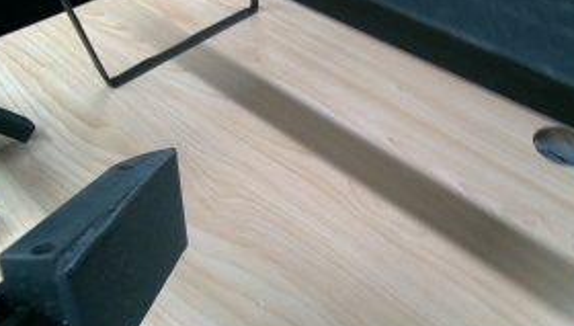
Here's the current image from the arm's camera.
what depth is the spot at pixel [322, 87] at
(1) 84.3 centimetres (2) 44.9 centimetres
(2)
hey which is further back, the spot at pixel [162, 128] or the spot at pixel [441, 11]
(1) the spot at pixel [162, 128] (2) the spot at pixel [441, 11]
(1)
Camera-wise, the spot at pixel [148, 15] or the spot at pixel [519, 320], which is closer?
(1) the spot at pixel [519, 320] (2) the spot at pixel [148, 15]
(1)
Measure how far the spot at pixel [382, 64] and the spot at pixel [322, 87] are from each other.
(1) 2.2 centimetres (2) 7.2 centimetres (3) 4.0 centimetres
(2)
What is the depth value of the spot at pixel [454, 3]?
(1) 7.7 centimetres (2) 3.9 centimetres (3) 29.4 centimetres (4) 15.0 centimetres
(4)
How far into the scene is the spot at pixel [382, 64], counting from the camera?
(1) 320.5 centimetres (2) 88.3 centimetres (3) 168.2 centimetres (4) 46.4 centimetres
(4)
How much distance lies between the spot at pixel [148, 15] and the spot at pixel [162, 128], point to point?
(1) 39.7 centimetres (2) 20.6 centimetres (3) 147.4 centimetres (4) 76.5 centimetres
(2)
